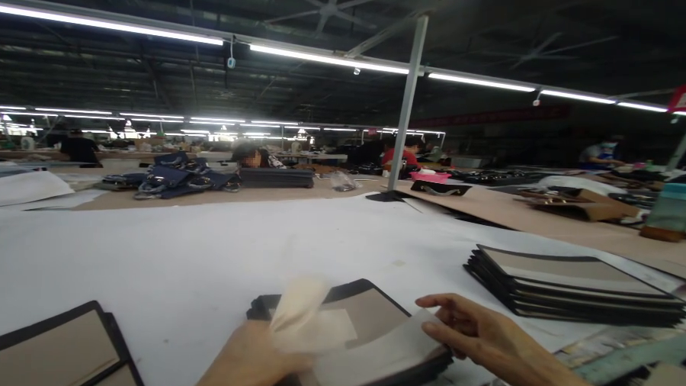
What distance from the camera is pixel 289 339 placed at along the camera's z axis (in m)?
0.241

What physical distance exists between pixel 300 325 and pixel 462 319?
0.189m

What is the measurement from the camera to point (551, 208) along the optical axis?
1.180m

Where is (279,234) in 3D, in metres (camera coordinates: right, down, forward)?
(-0.186, 0.161, 0.676)

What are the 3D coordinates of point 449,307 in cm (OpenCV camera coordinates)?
(11.7, 17.6, 32.3)

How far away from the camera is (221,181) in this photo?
119.5 centimetres

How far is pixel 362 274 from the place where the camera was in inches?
20.66

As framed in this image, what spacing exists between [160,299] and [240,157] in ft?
5.060

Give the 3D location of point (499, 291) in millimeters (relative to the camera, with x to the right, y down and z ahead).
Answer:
(257, 224, 497)

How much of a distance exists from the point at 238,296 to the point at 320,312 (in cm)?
20.3

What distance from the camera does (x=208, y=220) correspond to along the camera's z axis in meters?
0.721

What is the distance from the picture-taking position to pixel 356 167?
2.498 m

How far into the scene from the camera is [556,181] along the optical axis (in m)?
1.960

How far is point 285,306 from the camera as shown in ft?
0.817

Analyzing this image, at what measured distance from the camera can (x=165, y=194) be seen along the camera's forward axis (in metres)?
0.942

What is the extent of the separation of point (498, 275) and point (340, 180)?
108.3 cm
